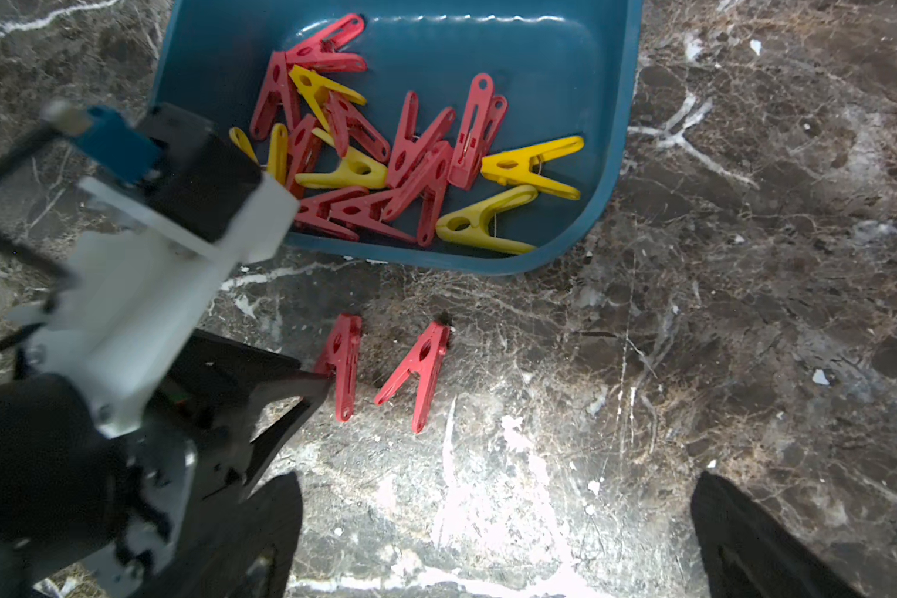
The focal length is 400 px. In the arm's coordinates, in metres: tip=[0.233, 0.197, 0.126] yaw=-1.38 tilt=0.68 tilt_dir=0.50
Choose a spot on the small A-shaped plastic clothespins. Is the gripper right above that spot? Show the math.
Small A-shaped plastic clothespins: pixel (413, 165)
Where the gripper would land: (551, 411)
Gap right in the picture ≈ -0.075 m
Gap up in the picture ≈ 0.127 m
Picture right, in the arm's axes = (cos(yaw), sin(yaw)) = (cos(-1.38), sin(-1.38)) = (0.190, -0.982)
Picture up, in the arm's axes = (-sin(yaw), cos(yaw)) = (0.982, 0.190)
Move = gap right × picture right + gap up × picture up = -0.075 × (0.190, -0.982) + 0.127 × (0.982, 0.190) = (0.110, 0.098) m
New position = tip + move = (0.233, 0.197) + (0.110, 0.098) = (0.343, 0.295) m
Distance to move = √(0.110² + 0.098²) = 0.147 m
Lined up (within 0.02 m)? 0.147 ≥ 0.02, so no
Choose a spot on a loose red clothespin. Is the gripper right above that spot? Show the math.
Loose red clothespin: pixel (342, 367)
Where the gripper would land: (551, 411)
Gap right in the picture ≈ -0.116 m
Gap up in the picture ≈ 0.018 m
Picture right, in the arm's axes = (cos(yaw), sin(yaw)) = (cos(-1.38), sin(-1.38)) = (0.190, -0.982)
Picture up, in the arm's axes = (-sin(yaw), cos(yaw)) = (0.982, 0.190)
Move = gap right × picture right + gap up × picture up = -0.116 × (0.190, -0.982) + 0.018 × (0.982, 0.190) = (-0.004, 0.117) m
New position = tip + move = (0.233, 0.197) + (-0.004, 0.117) = (0.229, 0.314) m
Distance to move = √((-0.004)² + 0.117²) = 0.117 m
Lined up (within 0.02 m)? 0.117 ≥ 0.02, so no
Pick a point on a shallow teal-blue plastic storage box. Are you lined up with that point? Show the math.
Shallow teal-blue plastic storage box: pixel (631, 25)
Where the gripper would land: (551, 411)
Gap right in the picture ≈ 0.043 m
Gap up in the picture ≈ 0.147 m
Picture right, in the arm's axes = (cos(yaw), sin(yaw)) = (cos(-1.38), sin(-1.38)) = (0.190, -0.982)
Picture up, in the arm's axes = (-sin(yaw), cos(yaw)) = (0.982, 0.190)
Move = gap right × picture right + gap up × picture up = 0.043 × (0.190, -0.982) + 0.147 × (0.982, 0.190) = (0.153, -0.014) m
New position = tip + move = (0.233, 0.197) + (0.153, -0.014) = (0.386, 0.183) m
Distance to move = √(0.153² + (-0.014)²) = 0.154 m
Lined up (within 0.02 m)? 0.154 ≥ 0.02, so no
